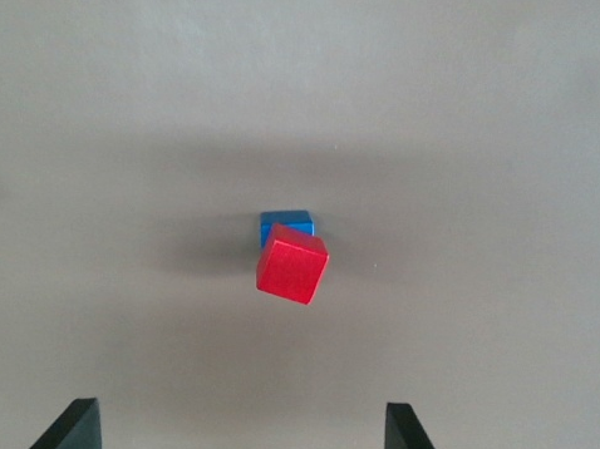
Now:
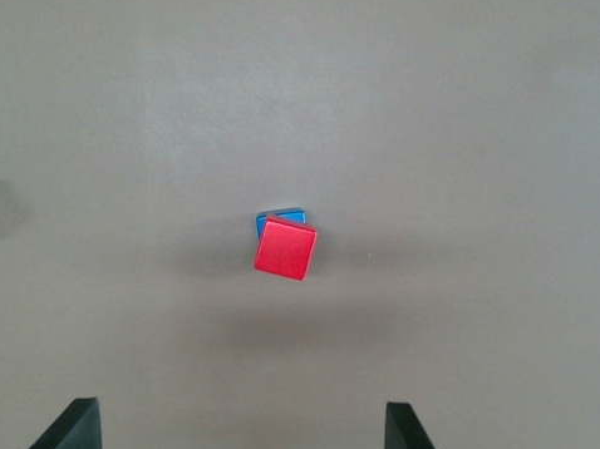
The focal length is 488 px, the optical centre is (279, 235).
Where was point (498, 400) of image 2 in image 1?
[484, 413]
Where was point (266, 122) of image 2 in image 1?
[279, 112]
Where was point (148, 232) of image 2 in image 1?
[137, 223]
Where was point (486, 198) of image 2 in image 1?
[506, 216]
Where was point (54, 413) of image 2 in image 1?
[27, 400]
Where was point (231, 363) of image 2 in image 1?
[219, 362]
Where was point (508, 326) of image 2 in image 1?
[506, 345]
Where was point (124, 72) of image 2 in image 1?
[118, 38]
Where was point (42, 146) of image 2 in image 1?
[17, 116]
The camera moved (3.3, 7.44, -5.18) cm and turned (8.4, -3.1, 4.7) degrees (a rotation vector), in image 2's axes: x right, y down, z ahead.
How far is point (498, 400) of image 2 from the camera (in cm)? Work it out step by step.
Match in image 1: (484, 413)
Lens distortion: small
Without the rotation = (484, 413) rotated by (-8.4, 3.1, -4.7) degrees = (549, 485)
Shift in y = 485 − 400 = 85 px
Pixels from centre = 485 − 235 = 250 px
Depth = (focal length × move down − pixels from centre × move ahead) ÷ shift = (488 × 7.44 − 250 × (-5.18)) ÷ 85 = (3630.72 − (-1295)) ÷ 85 = 4925.72 ÷ 85 = 57.9 cm
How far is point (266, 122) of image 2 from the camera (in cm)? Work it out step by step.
Match in image 1: (279, 112)
Lens distortion: small
Without the rotation = (279, 112) rotated by (-8.4, 3.1, -4.7) degrees = (298, 185)
Shift in y = 185 − 122 = 63 px
Pixels from centre = 185 − 235 = -50 px
Depth = (focal length × move down − pixels from centre × move ahead) ÷ shift = (488 × 7.44 − (-50) × (-5.18)) ÷ 63 = (3630.72 − 259) ÷ 63 = 3371.72 ÷ 63 = 53.5 cm
